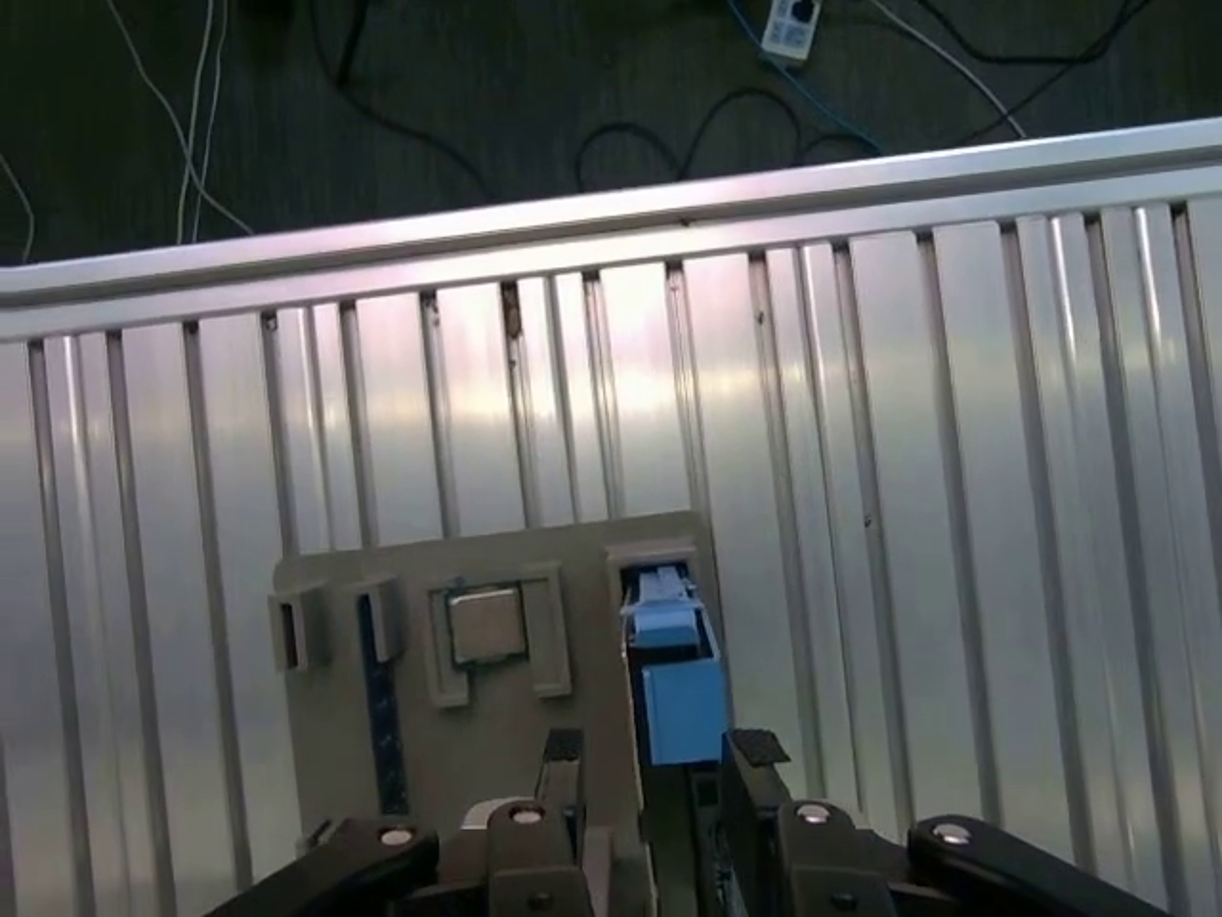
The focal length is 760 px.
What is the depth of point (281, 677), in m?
0.366
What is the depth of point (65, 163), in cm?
127.5
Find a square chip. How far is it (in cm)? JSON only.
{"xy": [484, 623], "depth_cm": 34.5}
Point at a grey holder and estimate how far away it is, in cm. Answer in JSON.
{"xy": [323, 707], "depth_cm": 35.7}
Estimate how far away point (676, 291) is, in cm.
36.9
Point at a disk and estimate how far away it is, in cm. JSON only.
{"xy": [674, 667], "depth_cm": 20.0}
